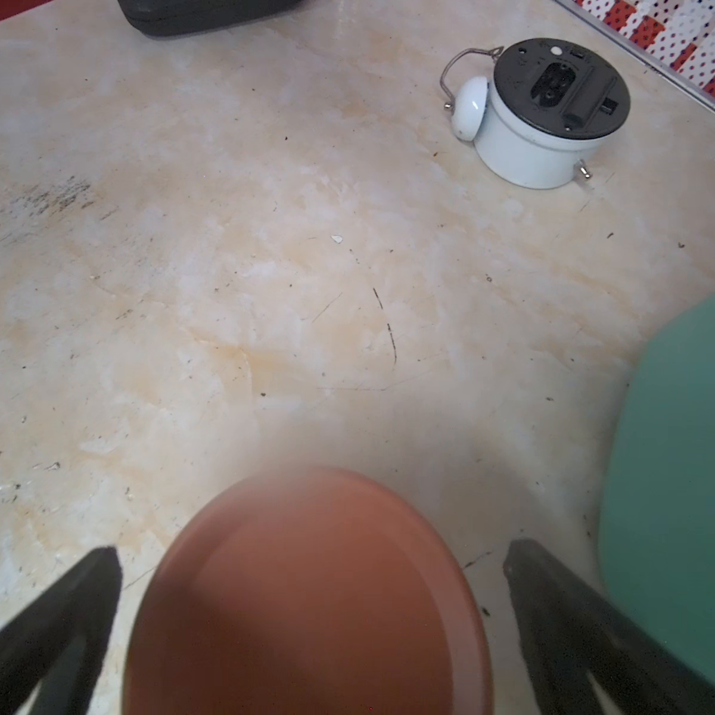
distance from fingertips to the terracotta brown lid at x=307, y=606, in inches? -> 0.3 in
